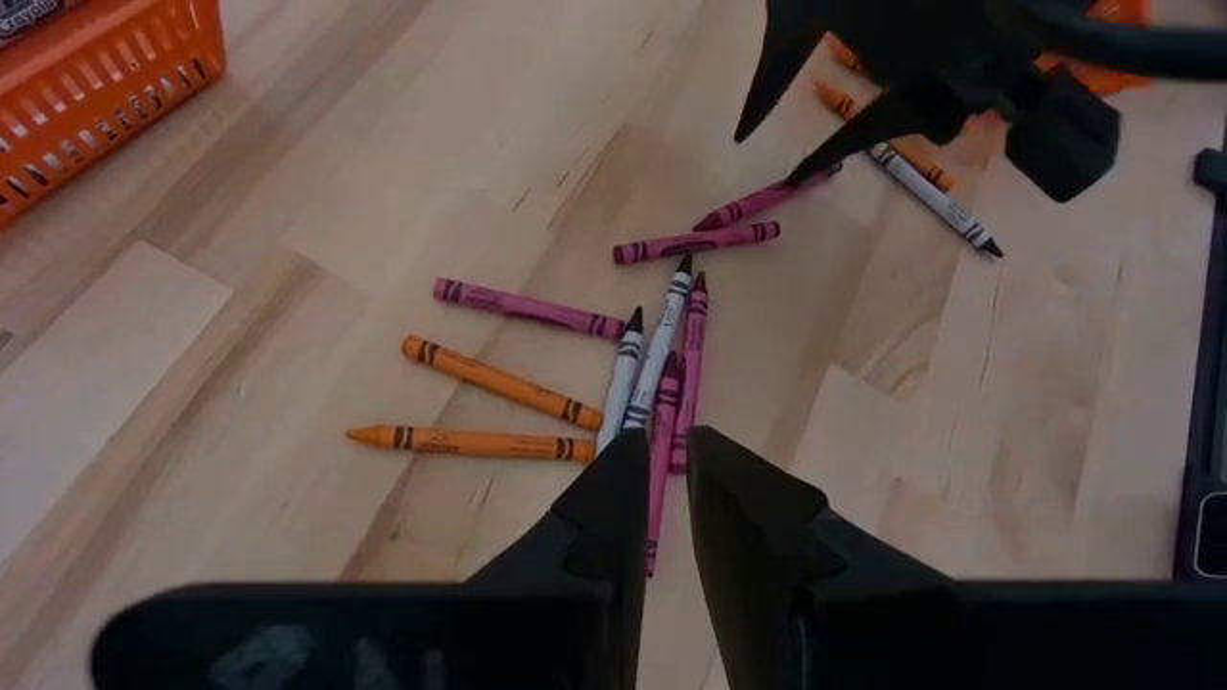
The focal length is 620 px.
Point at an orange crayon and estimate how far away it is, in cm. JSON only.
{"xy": [445, 361], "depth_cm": 24.3}
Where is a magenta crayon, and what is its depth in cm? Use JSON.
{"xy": [463, 294], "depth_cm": 25.3}
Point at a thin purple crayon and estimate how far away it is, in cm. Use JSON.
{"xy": [773, 194], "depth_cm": 30.6}
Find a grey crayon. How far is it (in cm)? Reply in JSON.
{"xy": [633, 336], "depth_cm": 26.3}
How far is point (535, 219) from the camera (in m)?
0.28
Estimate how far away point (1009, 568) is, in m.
0.28
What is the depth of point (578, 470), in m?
0.25
